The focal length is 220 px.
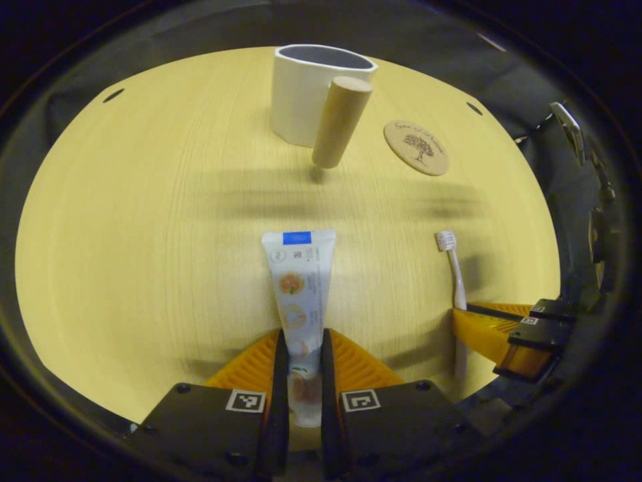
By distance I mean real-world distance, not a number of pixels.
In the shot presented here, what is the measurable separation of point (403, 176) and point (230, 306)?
0.188 meters

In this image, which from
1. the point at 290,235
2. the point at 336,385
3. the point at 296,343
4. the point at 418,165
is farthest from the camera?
the point at 418,165

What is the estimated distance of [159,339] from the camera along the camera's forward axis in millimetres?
107

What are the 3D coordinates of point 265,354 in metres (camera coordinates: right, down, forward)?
(-0.031, 0.075, 0.105)

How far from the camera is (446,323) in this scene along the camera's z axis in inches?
6.14

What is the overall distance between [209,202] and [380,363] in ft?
0.538

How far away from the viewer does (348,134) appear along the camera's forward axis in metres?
0.105

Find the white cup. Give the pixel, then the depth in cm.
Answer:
(309, 90), 10.4 cm

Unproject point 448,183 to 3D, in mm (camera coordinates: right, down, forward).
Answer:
(138, -71, 194)

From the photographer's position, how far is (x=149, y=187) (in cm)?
13.2

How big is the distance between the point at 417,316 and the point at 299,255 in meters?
0.110

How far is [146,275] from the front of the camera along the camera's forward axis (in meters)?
0.116

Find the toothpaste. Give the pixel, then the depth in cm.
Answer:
(299, 282), 13.0 cm

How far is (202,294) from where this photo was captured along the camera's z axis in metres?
0.123

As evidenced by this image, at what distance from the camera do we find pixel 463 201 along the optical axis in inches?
7.64

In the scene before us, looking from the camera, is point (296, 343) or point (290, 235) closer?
point (296, 343)

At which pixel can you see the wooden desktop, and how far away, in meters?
(144, 221), 0.125 meters

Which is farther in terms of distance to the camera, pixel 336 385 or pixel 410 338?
pixel 410 338

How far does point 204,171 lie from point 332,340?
171 millimetres

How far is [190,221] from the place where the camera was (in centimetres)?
13.4
